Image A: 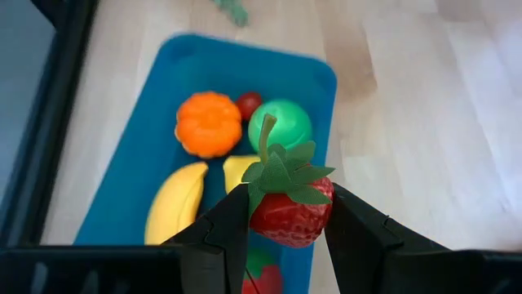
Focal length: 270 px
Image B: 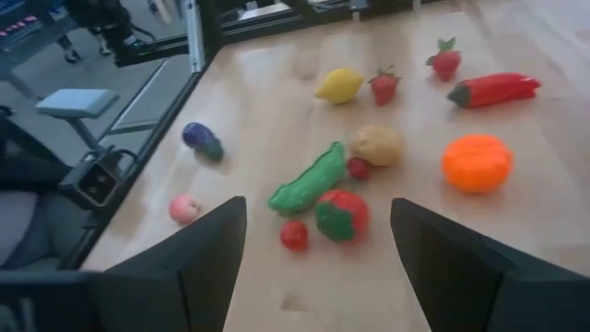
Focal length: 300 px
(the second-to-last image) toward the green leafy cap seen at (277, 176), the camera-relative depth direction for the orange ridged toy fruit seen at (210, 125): closer
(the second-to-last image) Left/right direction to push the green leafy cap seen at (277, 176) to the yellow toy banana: left.
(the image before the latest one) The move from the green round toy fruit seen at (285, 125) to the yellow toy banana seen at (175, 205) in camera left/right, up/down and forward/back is 0.075 m to the left, 0.055 m down and 0.010 m back.
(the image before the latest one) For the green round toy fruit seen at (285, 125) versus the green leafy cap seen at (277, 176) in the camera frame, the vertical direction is up.
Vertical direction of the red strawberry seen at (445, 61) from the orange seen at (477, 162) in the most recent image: up
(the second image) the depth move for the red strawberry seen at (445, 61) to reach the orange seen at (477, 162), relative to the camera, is closer
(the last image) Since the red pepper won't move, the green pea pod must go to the right in the image to meet it.
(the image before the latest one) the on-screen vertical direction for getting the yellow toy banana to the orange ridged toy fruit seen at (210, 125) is up
